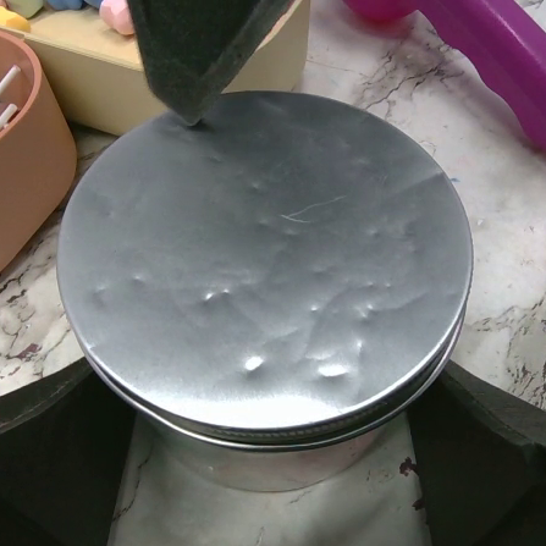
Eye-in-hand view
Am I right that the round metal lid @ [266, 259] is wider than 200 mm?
nope
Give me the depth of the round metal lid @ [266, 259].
It's 8.9 cm away.
